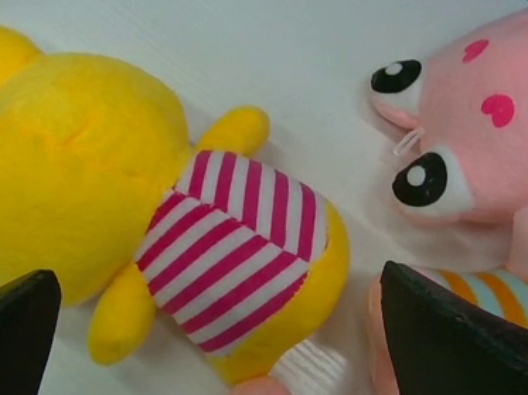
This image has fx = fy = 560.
Distance, please: fingertips to the yellow bear at (75, 174). Answer in cm. The yellow bear at (75, 174) is 9.7 centimetres away.
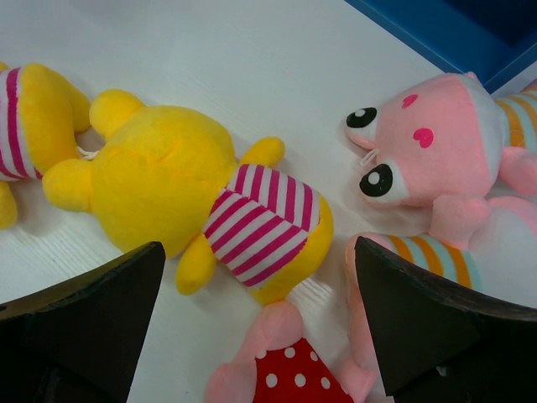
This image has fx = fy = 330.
Distance, please: fingertips to the yellow bear at (166, 180). Answer in cm. The yellow bear at (166, 180) is 9.5 centimetres away.
